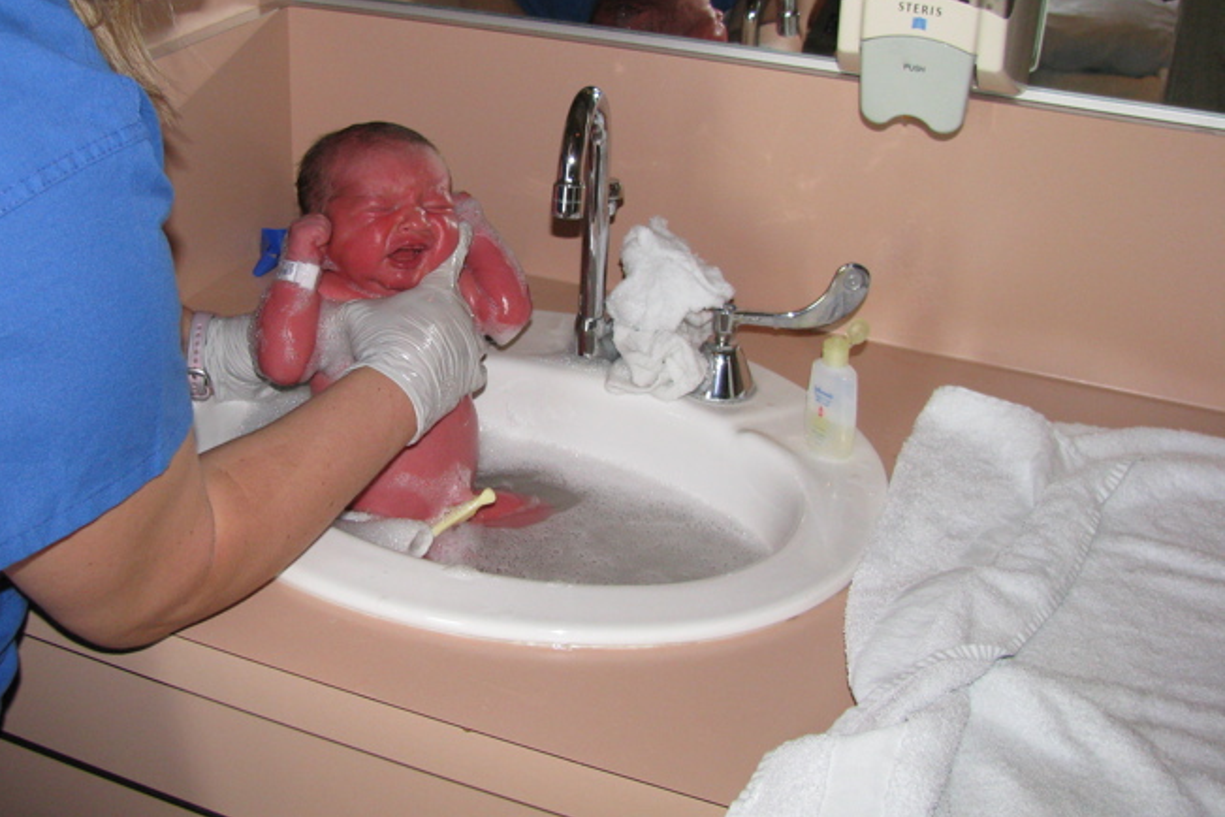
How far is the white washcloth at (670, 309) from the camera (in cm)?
132.5
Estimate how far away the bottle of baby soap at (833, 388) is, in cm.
122.2
